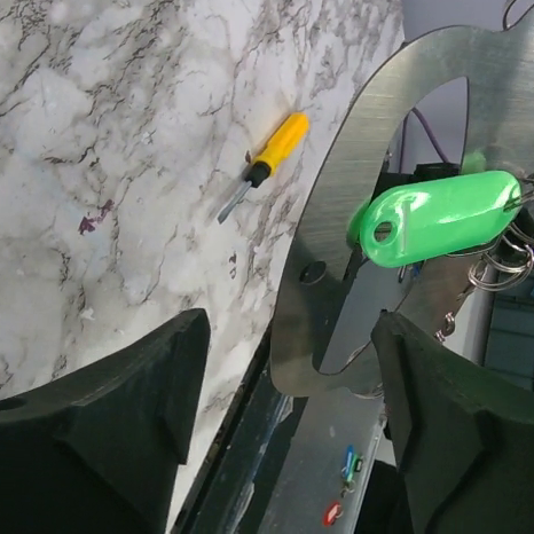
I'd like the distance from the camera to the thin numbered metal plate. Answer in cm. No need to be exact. 14 cm
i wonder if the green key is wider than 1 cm yep
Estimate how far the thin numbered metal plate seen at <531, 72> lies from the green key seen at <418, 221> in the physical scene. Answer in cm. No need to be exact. 6 cm
